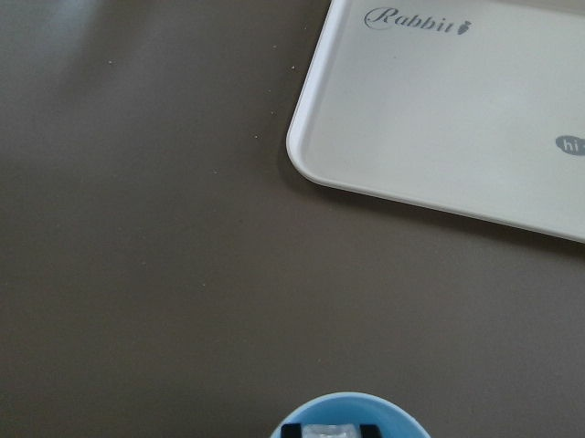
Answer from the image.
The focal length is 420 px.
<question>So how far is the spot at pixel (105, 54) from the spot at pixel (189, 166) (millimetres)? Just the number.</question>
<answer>140</answer>
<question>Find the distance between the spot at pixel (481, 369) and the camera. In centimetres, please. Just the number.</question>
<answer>25.2</answer>
